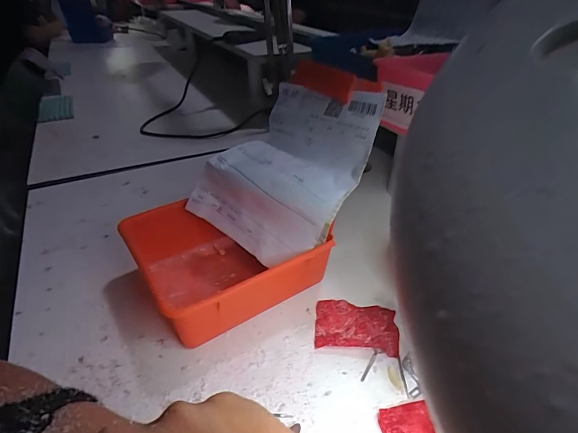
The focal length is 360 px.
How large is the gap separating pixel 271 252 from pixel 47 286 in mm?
244

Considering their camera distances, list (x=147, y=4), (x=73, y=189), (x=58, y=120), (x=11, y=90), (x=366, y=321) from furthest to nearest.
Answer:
1. (x=147, y=4)
2. (x=11, y=90)
3. (x=58, y=120)
4. (x=73, y=189)
5. (x=366, y=321)

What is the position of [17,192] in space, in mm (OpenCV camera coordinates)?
(-1157, -100, 1531)

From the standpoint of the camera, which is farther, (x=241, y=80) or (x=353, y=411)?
(x=241, y=80)

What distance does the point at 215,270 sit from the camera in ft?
1.34

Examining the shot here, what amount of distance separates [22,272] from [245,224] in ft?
0.85

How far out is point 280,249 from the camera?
35.9 centimetres

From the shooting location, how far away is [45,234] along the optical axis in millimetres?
464

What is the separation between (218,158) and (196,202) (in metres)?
0.05

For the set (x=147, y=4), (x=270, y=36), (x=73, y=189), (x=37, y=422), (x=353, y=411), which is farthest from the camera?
(x=147, y=4)

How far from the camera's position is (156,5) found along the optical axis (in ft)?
4.44

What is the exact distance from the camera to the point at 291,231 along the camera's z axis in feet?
1.12

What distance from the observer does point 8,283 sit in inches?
62.12

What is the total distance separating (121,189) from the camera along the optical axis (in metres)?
0.55

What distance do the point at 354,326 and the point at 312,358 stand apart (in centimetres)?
5.3

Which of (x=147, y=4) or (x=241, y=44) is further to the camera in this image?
(x=147, y=4)

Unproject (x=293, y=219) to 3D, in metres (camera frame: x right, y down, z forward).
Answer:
(0.004, 0.003, 0.337)

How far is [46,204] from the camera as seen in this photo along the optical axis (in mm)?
512

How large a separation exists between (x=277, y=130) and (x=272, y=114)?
0.070 ft

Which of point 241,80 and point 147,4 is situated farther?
point 147,4

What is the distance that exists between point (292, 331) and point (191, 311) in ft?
0.35

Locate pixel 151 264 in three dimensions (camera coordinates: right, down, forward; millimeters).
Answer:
(-154, 54, 403)

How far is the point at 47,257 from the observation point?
0.42 m
